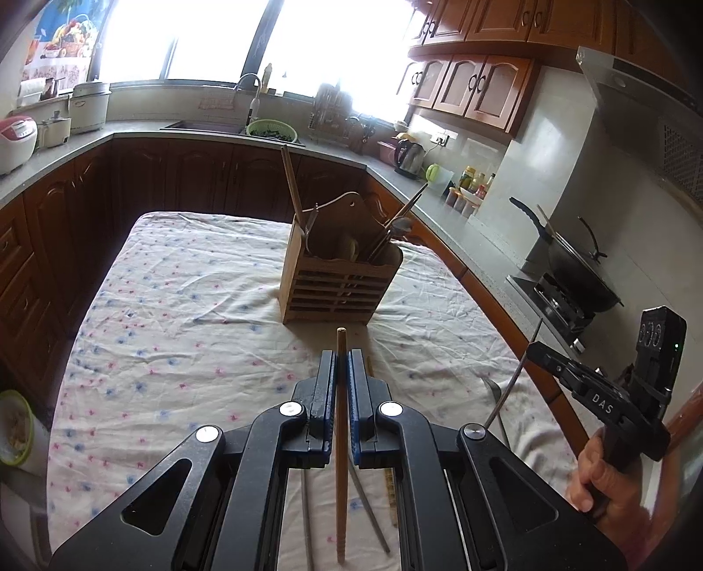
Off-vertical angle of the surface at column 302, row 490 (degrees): 90°
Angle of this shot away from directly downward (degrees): 56°
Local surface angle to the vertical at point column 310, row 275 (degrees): 0°
